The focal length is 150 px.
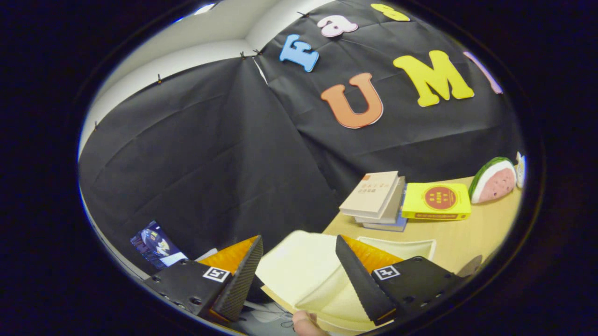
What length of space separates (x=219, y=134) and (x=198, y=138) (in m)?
0.13

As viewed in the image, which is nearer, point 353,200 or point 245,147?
point 353,200

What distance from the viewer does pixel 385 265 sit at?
7.4cm

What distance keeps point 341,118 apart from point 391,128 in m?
0.31

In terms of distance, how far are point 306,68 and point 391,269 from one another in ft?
3.73

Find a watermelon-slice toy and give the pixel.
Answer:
(493, 179)

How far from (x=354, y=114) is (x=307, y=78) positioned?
0.44m

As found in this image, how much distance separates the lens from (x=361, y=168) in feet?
2.86

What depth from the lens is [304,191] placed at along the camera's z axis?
978mm

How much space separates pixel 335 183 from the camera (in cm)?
105.9

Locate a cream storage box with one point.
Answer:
(303, 275)

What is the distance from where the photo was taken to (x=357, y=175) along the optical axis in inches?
37.10

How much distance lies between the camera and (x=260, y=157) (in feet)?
2.85

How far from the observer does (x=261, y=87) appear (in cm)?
91.1

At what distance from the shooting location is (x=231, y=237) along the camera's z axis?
2.354ft

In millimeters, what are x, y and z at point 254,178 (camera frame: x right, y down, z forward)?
(-279, 55, 836)

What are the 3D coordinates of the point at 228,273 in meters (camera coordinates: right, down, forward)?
(-0.049, 0.077, 0.065)

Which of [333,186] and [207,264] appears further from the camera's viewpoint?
[333,186]

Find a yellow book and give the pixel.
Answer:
(437, 200)

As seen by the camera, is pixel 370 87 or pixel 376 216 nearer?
pixel 376 216

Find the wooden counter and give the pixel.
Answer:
(472,235)
